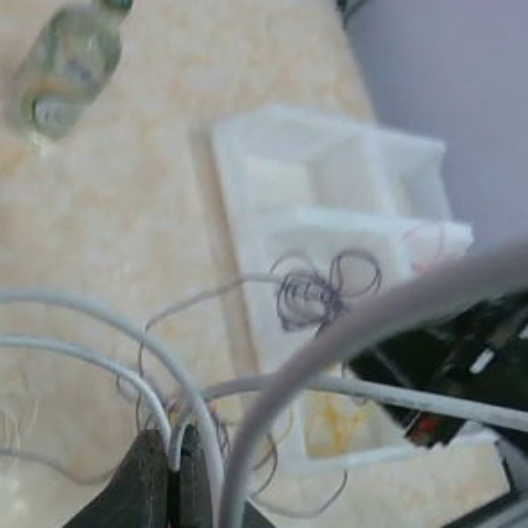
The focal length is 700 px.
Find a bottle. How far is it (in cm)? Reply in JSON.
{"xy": [74, 59], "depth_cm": 53.7}
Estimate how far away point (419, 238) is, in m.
0.775
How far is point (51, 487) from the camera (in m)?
0.554
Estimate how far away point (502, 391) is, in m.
0.348
